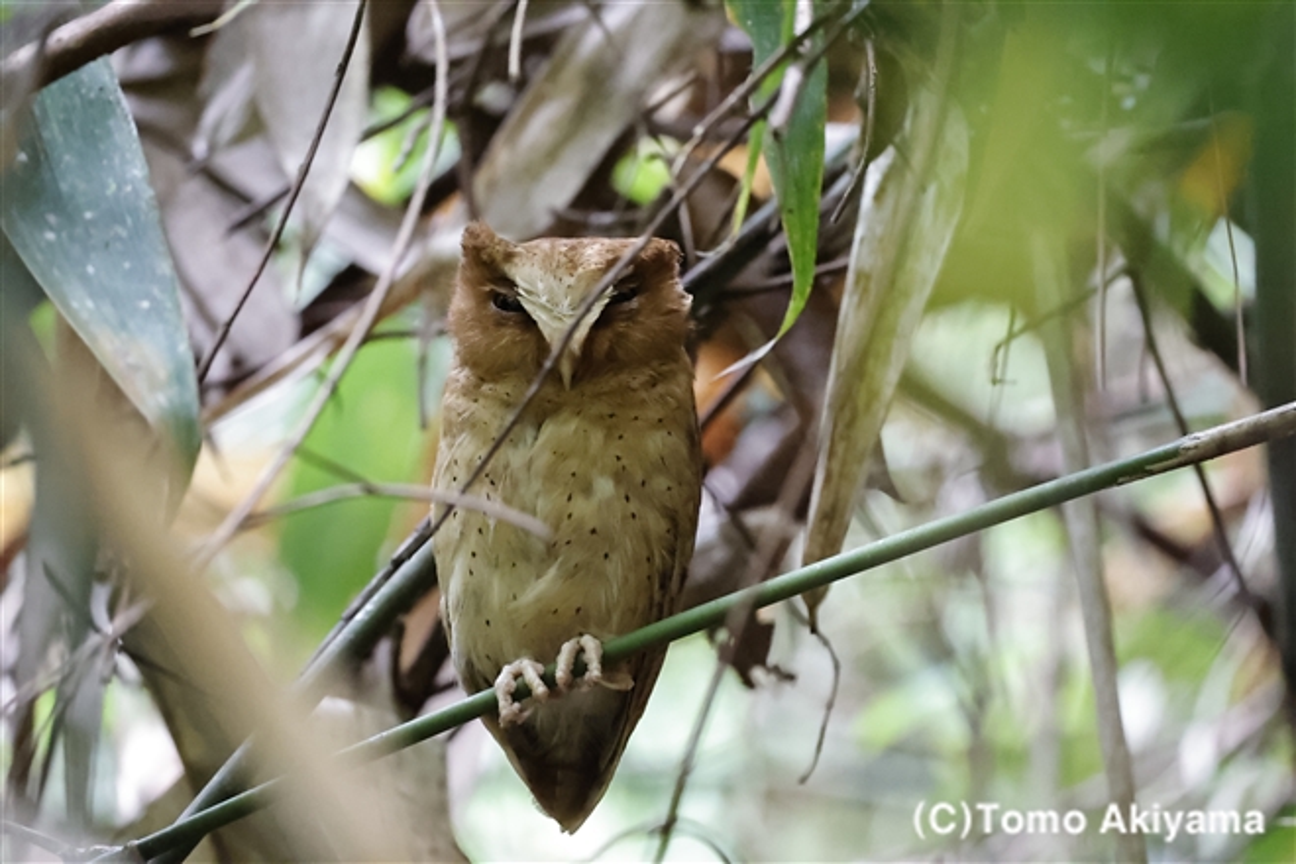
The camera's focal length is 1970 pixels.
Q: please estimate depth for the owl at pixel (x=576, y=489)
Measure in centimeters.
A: 58.9 centimeters
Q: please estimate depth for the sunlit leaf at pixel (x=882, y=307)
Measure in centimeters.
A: 52.3 centimeters
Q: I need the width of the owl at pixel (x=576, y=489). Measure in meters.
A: 0.081 meters
